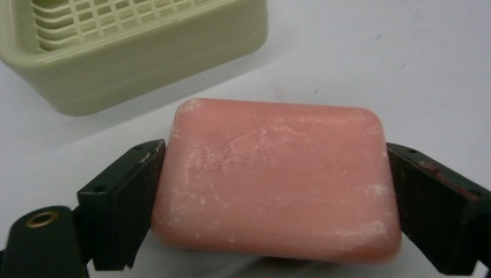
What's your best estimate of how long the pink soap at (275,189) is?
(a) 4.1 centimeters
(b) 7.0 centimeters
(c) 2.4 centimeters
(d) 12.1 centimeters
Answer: (b) 7.0 centimeters
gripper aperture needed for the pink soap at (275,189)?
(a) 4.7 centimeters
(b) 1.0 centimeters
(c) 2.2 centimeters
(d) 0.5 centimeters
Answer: (a) 4.7 centimeters
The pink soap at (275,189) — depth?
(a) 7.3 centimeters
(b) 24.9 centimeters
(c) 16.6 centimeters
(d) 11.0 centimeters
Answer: (a) 7.3 centimeters
